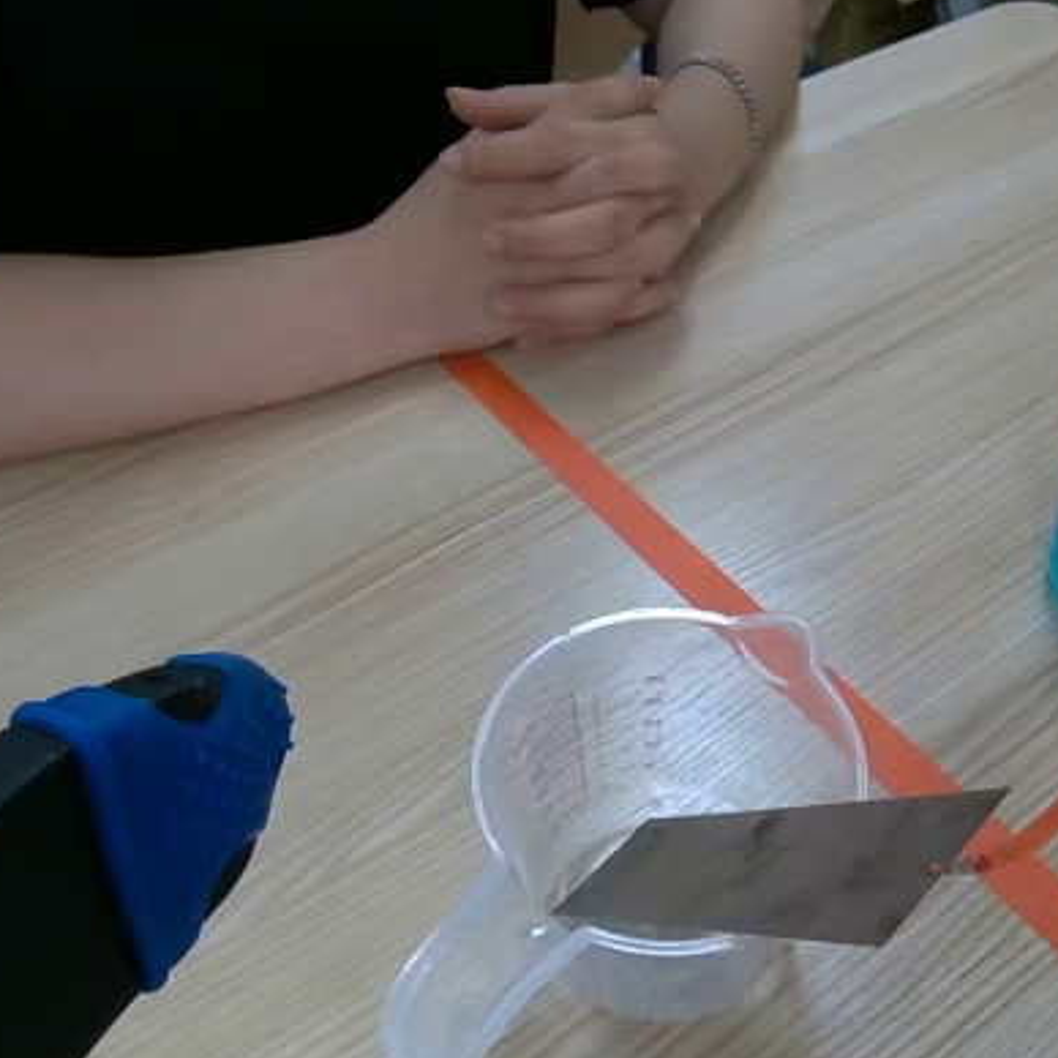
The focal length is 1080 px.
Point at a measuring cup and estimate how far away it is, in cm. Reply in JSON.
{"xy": [653, 713], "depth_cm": 30.0}
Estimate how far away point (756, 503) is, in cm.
43.3
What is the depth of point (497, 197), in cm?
44.2
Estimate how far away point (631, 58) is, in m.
0.69
